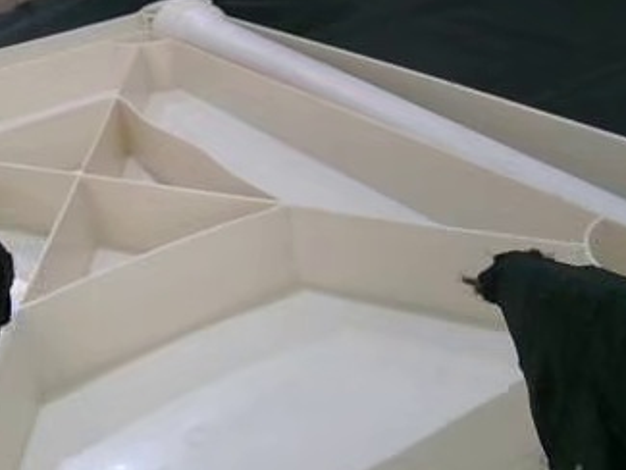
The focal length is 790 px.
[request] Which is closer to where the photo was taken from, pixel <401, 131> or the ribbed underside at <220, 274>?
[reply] The ribbed underside at <220, 274> is closest.
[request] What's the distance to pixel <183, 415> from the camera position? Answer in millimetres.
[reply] I'd say 252 millimetres.
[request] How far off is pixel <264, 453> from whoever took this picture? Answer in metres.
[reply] It's roughly 0.235 metres from the lens.
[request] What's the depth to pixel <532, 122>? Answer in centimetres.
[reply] Estimated at 34.2 centimetres.
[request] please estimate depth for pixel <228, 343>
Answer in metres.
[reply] I'd estimate 0.284 metres.
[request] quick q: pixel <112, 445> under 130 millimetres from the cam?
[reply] Nope.
